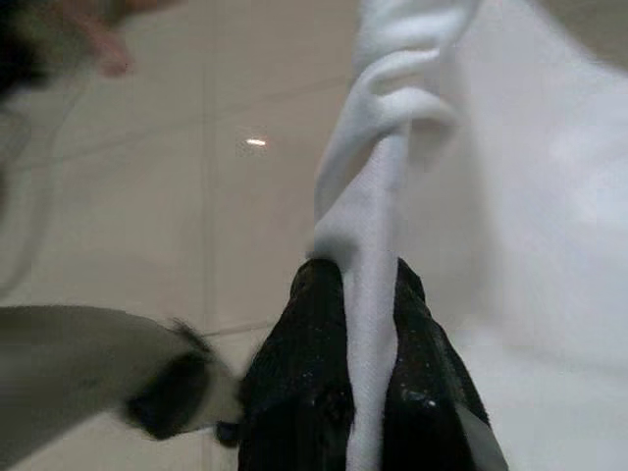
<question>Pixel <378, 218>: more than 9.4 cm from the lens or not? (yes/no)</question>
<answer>No.</answer>
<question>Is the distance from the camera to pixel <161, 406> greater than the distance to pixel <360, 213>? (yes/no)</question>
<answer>Yes.</answer>
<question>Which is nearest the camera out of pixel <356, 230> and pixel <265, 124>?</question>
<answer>pixel <356, 230></answer>
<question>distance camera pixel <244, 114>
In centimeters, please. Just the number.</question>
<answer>94.0</answer>
